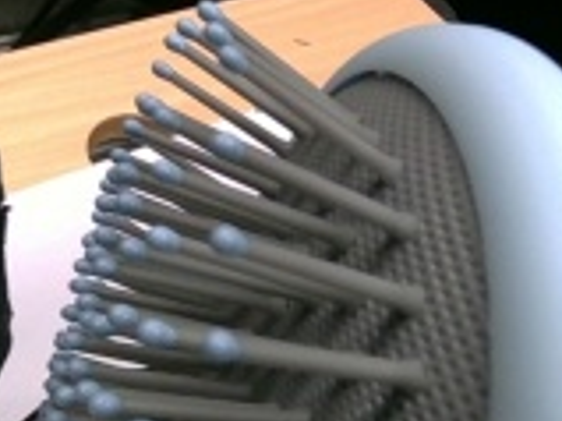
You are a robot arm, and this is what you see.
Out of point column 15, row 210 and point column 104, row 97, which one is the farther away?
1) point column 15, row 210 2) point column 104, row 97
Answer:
2
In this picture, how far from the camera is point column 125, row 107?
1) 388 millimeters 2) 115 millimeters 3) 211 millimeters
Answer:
1
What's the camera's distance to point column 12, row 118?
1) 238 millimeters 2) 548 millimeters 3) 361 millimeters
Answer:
3
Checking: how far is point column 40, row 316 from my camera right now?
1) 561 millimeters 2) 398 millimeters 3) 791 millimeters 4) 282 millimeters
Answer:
4
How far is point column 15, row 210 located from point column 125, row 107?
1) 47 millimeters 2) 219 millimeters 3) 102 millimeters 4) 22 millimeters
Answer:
3
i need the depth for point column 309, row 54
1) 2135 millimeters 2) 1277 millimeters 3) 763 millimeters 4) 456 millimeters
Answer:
4
